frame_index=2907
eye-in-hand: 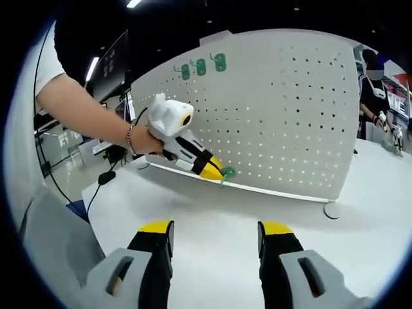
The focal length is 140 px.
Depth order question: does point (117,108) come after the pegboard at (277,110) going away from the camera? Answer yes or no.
Yes.
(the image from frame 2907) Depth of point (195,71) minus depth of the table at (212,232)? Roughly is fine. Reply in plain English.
Relative to the table at (212,232), point (195,71) is further back by 45 mm.
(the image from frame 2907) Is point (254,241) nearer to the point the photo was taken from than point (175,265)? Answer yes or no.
No.
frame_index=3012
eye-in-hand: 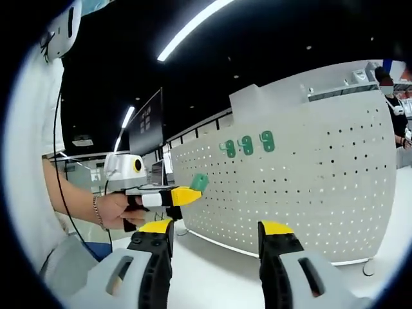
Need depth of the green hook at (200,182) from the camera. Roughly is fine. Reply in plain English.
The range from the camera to the green hook at (200,182) is 222 mm.
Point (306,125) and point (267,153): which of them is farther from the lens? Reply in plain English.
Comparing how far point (306,125) and point (267,153) are from the camera, the farther is point (267,153).
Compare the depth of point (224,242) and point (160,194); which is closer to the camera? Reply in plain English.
Between point (224,242) and point (160,194), the one that comes first in depth is point (160,194).
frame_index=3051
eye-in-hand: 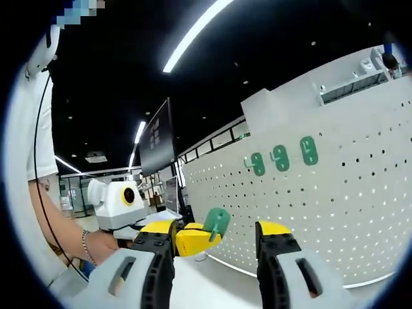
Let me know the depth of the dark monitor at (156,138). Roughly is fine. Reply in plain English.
In camera coordinates, the dark monitor at (156,138) has a depth of 778 mm.
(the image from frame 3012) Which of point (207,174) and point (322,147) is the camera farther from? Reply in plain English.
Seen from the camera, of point (207,174) and point (322,147) the further one is point (207,174).
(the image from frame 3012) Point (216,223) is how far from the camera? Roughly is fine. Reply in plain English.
Looking through the camera, point (216,223) is about 406 mm away.
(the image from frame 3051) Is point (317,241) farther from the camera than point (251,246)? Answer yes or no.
No.
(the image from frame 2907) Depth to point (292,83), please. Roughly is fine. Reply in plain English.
The depth of point (292,83) is 196 mm.
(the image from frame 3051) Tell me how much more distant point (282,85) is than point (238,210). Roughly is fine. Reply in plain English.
From the camera, point (282,85) is more distant than point (238,210) by 2013 mm.
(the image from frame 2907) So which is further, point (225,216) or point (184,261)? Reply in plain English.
Between point (225,216) and point (184,261), the greater distance from the camera belongs to point (225,216).
